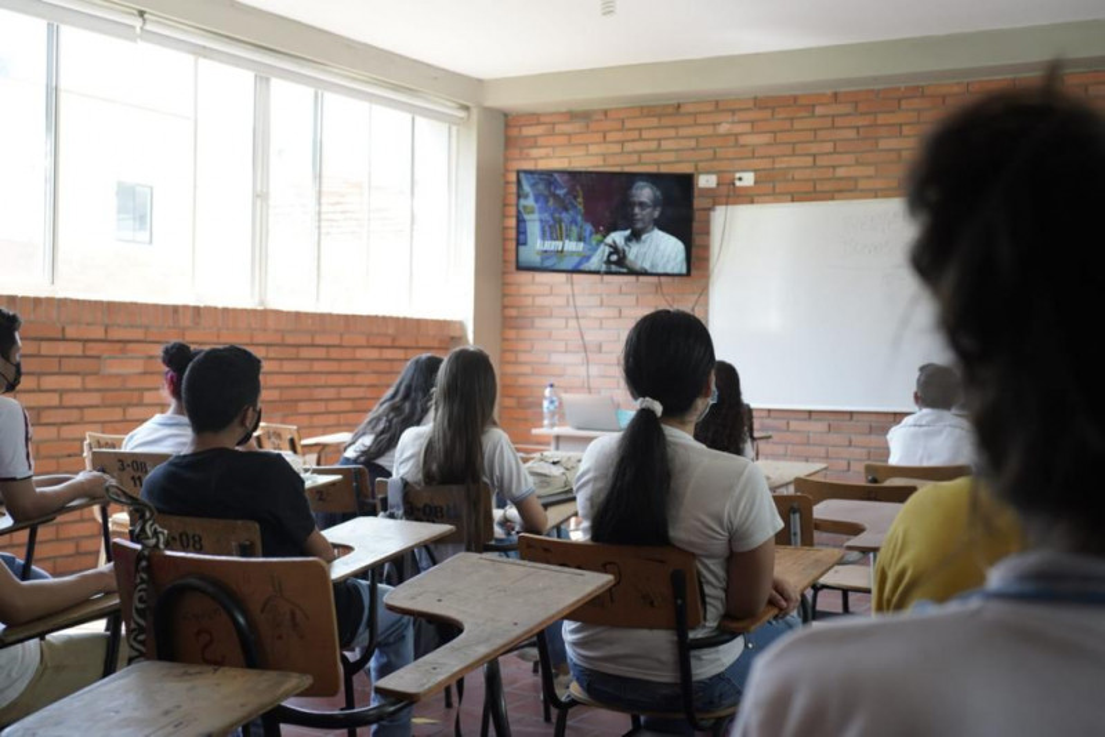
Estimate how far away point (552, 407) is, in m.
7.303
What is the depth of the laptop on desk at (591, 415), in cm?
654.1
